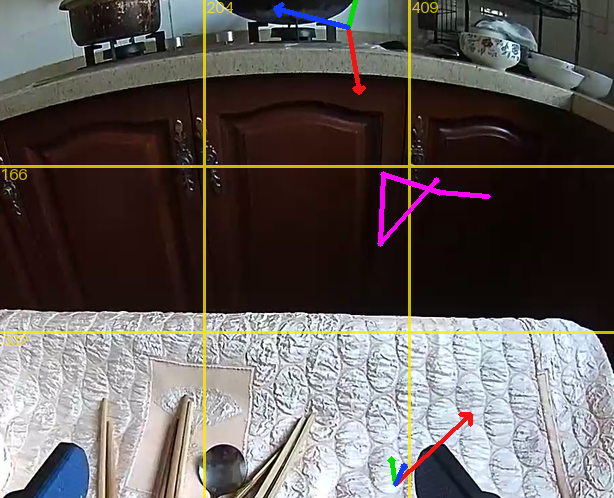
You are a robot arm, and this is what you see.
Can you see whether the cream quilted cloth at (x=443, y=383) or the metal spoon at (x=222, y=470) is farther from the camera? The cream quilted cloth.
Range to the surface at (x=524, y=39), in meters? Approximately 0.95 metres.
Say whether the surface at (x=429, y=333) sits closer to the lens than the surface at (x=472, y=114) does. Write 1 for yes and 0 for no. 1
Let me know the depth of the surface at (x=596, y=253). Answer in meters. Approximately 0.73 metres.
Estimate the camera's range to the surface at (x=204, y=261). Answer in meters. Approximately 0.88 metres.
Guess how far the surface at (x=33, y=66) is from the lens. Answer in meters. Approximately 1.07 metres.
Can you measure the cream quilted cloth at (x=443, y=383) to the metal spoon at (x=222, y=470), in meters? Approximately 0.21 metres.
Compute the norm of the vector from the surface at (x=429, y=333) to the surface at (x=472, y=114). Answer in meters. Approximately 0.57 metres.
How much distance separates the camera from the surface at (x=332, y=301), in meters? Approximately 0.96 metres.
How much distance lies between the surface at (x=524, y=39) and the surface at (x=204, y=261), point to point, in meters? Approximately 1.07 metres.
